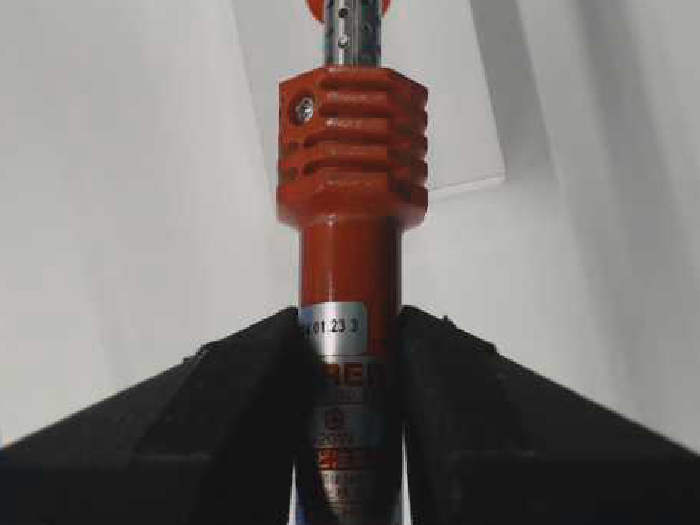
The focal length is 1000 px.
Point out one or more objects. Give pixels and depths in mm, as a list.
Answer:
- soldering iron (350, 152): 149 mm

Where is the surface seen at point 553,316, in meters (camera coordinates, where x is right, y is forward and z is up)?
(0.051, 0.251, -0.014)

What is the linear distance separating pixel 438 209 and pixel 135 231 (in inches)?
3.11

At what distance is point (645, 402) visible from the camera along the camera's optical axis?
0.25 m

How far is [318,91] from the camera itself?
15.2 centimetres

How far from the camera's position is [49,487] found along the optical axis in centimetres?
7.7

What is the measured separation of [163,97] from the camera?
265 millimetres

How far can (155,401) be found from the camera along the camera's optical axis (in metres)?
0.10

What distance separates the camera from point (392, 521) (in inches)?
5.63

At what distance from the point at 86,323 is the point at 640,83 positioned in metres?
0.16

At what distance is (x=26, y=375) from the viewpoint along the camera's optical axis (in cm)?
26.1

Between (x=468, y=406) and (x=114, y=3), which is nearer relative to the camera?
(x=468, y=406)

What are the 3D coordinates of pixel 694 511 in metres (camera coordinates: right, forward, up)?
(0.026, 0.075, -0.019)

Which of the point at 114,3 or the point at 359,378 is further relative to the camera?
the point at 114,3

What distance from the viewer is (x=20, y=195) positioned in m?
0.27

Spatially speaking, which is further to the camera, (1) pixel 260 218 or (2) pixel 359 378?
(1) pixel 260 218

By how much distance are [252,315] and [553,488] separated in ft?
0.61

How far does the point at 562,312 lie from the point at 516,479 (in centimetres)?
17.7
